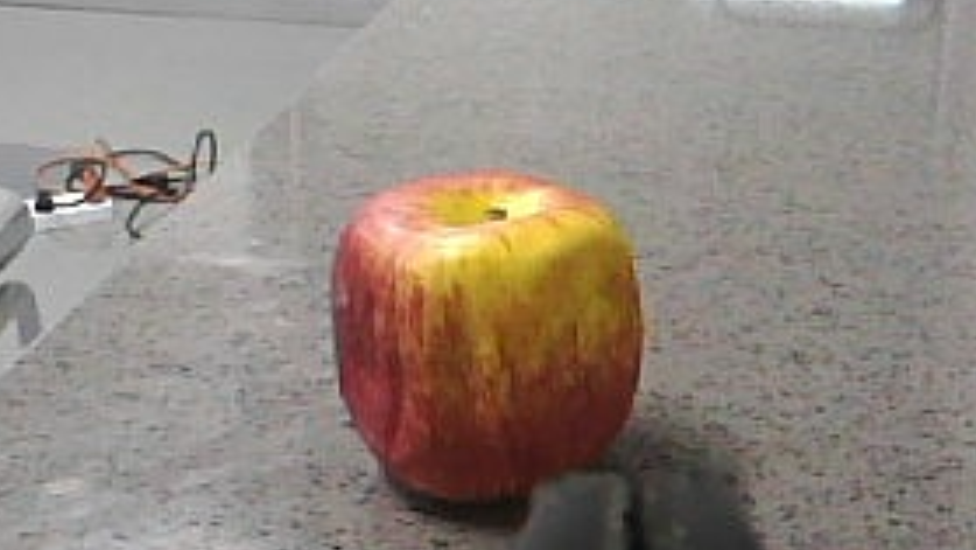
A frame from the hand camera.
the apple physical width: 7.0 cm
